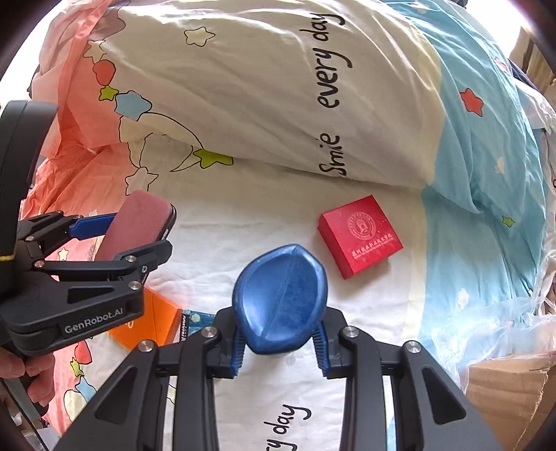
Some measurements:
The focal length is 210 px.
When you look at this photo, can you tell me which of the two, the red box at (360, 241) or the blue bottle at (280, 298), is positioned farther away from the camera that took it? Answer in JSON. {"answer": "red box"}
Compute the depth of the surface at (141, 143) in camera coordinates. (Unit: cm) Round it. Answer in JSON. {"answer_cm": 29}
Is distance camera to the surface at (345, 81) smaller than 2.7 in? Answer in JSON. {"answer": false}
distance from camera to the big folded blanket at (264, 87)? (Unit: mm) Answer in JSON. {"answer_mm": 166}
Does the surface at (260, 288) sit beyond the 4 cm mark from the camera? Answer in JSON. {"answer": true}
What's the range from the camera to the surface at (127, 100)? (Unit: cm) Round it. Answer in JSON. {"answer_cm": 19}
